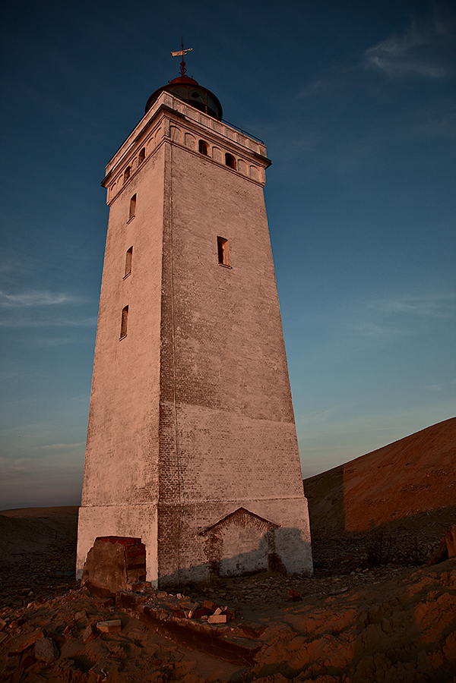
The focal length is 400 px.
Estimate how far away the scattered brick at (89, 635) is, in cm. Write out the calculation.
Edges: (81, 637), (95, 629)
Actual size ≈ 25.0 cm
Size in the image = √((95 - 81)² + (637 - 629)²) = 16 px
Depth = focal length × actual size / size in the image = 400 × 25.0 / 16 = 625.0 cm
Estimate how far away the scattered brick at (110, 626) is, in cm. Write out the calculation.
Edges: (96, 628), (121, 623)
Actual size ≈ 41.2 cm
Size in the image = √((121 - 96)² + (628 - 623)²) = 25 px
Depth = focal length × actual size / size in the image = 400 × 41.2 / 25 = 659.2 cm
